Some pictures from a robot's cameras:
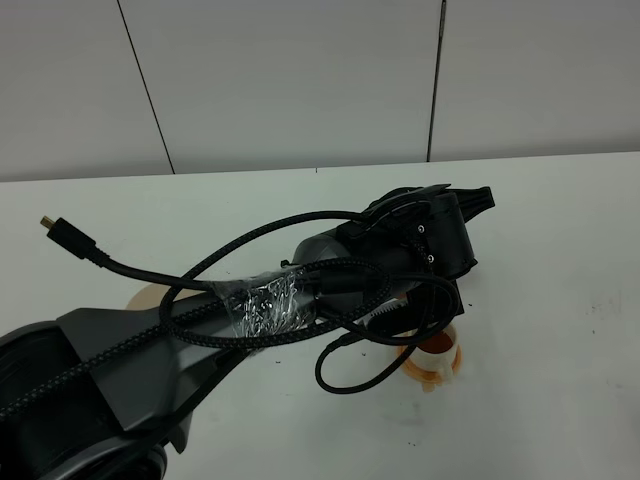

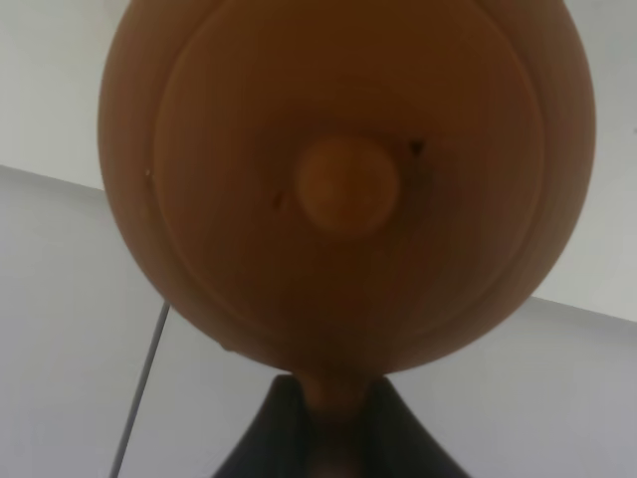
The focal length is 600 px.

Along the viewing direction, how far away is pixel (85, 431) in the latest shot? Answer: ~18.5 inches
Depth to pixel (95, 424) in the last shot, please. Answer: ~18.5 inches
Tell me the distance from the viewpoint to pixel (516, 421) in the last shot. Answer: ~17.4 inches
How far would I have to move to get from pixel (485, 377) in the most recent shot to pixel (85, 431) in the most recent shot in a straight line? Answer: ~12.0 inches
